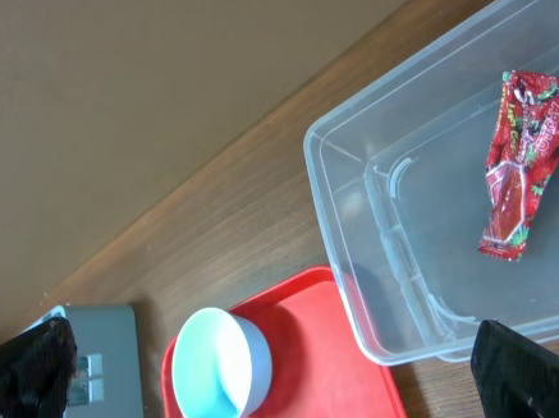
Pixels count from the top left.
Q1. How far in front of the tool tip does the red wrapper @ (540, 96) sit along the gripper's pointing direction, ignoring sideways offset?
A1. 22.5 centimetres.

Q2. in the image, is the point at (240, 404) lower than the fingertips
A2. Yes.

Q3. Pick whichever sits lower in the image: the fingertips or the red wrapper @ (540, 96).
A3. The fingertips.

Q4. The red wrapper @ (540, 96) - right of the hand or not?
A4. Yes.

